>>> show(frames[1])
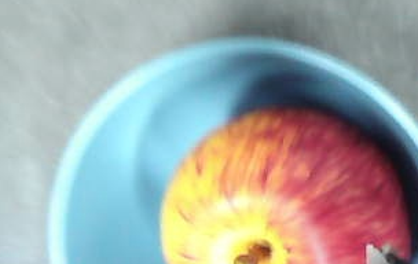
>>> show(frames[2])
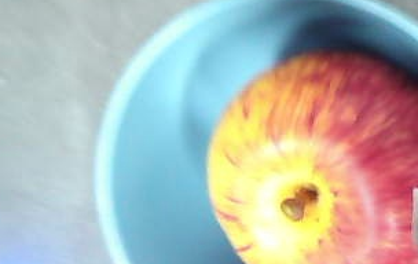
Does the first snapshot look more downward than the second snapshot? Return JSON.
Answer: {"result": "no"}
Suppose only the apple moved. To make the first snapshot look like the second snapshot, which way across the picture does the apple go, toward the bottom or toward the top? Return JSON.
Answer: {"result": "toward the top"}
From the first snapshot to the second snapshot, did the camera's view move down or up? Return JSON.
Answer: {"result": "down"}
